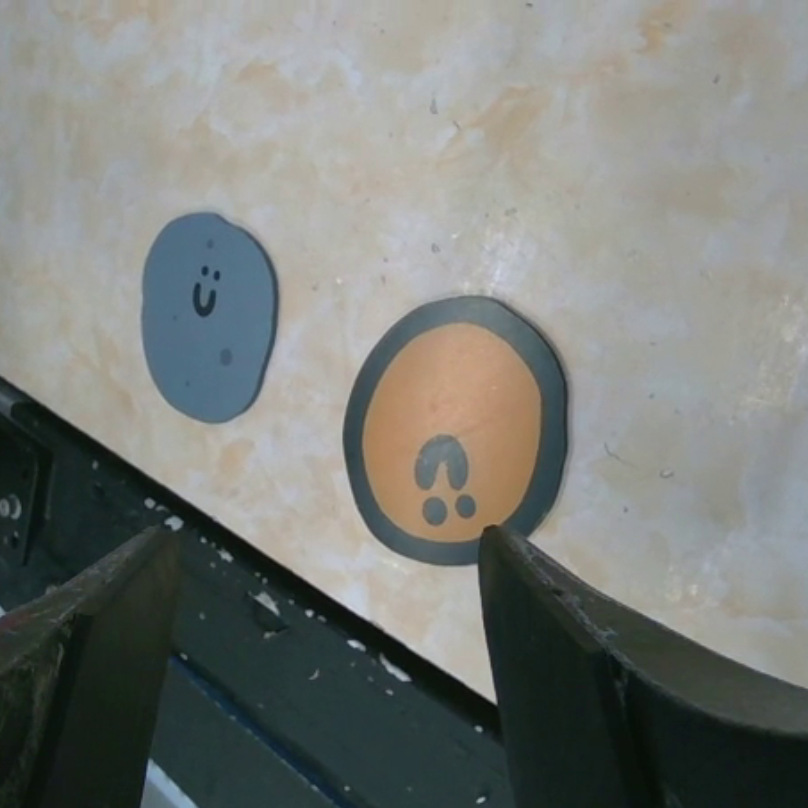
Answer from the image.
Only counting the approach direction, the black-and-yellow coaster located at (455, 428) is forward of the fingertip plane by 8.5 centimetres.
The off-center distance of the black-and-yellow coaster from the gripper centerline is 3.9 centimetres right.
